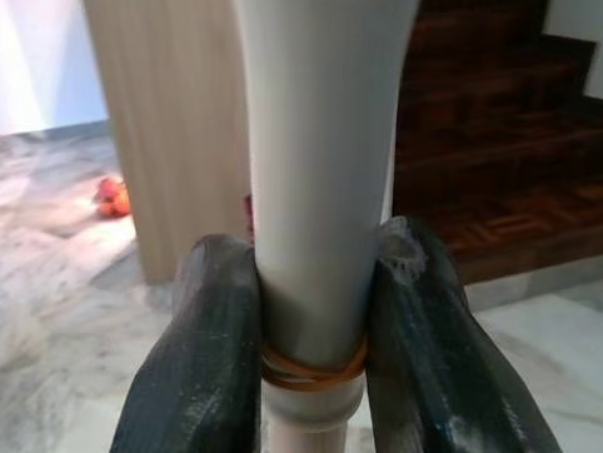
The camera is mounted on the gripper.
**please estimate depth for the broom handle at column 307, row 170
(A) 2 cm
(B) 7 cm
(C) 3 cm
(D) 5 cm**
B

**What's the spatial distance between the broom handle at column 307, row 170 and the spot at column 23, row 416?
(A) 124 cm
(B) 88 cm
(C) 175 cm**
A

**Tell me the distance between the camera and the spot at column 242, row 308.
(A) 7 cm
(B) 14 cm**
A

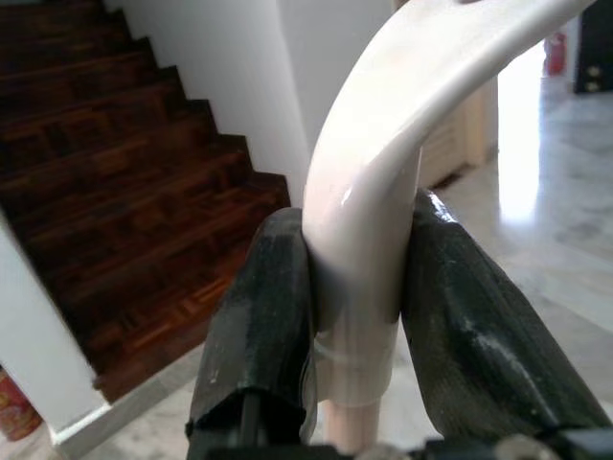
**please estimate depth for the spot at column 365, row 259
(A) 7 cm
(B) 2 cm
(C) 4 cm**
A

**What's the spatial distance between the spot at column 365, row 259 and the spot at column 384, row 316? Roughly is fine.**
2 cm.

**Tell me the distance between the camera and the dustpan handle at column 384, row 231.
(A) 7 cm
(B) 2 cm
(C) 1 cm
(D) 3 cm**
A

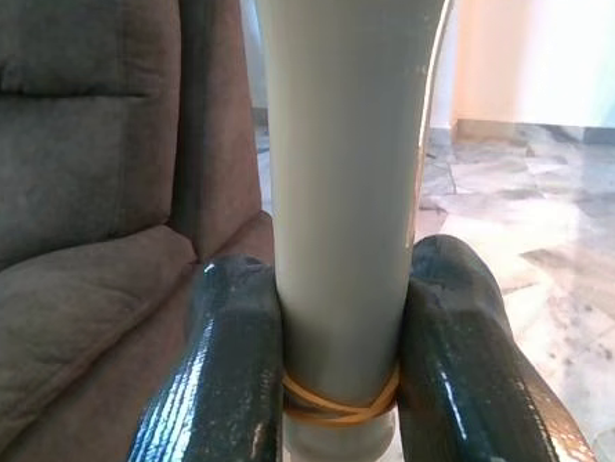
**please estimate depth for the spot at column 140, row 235
(A) 110 cm
(B) 75 cm
(C) 51 cm**
B

**What's the spatial distance between the spot at column 336, row 339 and the spot at column 140, row 235?
(A) 128 cm
(B) 22 cm
(C) 39 cm
(D) 71 cm**
D

**Tell me the distance between the camera and the spot at column 336, row 339.
(A) 4 cm
(B) 16 cm
(C) 8 cm**
C

